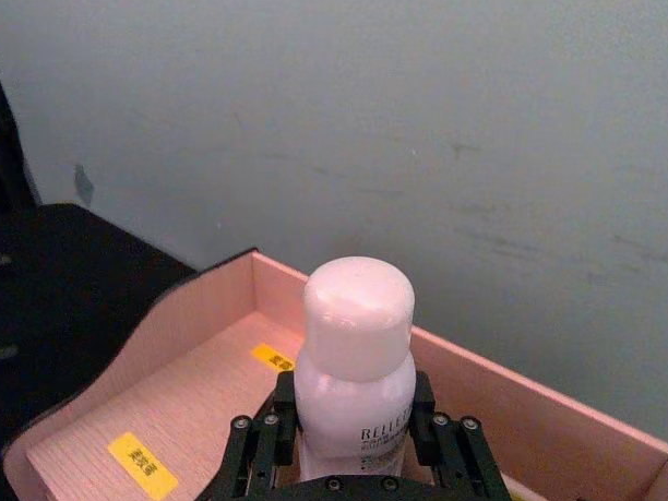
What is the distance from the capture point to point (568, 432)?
210 millimetres

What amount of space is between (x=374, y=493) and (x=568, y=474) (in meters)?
0.173

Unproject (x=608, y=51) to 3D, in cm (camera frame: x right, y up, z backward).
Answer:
(14.4, 10.4, -22.4)

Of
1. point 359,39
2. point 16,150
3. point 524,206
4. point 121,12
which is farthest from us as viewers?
point 16,150

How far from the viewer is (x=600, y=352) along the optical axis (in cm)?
28.6

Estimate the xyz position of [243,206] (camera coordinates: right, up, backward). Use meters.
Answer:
(-0.096, 0.047, -0.460)

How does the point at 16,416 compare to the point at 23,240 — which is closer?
the point at 16,416

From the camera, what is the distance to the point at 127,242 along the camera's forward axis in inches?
24.42

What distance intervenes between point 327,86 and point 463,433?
0.916 ft

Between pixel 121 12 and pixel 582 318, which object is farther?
pixel 121 12

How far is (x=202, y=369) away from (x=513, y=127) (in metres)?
0.258

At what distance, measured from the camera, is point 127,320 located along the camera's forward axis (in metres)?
0.470

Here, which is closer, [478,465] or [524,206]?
[478,465]

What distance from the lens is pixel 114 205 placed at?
2.151 feet

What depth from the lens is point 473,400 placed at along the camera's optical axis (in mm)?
242

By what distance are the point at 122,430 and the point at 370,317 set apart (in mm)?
204

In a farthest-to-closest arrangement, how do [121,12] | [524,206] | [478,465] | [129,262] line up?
[129,262] → [121,12] → [524,206] → [478,465]

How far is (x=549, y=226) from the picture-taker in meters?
0.276

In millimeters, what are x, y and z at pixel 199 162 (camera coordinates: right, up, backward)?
(-151, 99, -480)

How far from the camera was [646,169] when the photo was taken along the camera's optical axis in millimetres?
234

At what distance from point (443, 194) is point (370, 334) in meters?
0.215

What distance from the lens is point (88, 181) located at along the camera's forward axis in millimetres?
677

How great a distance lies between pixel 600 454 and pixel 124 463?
0.796 ft
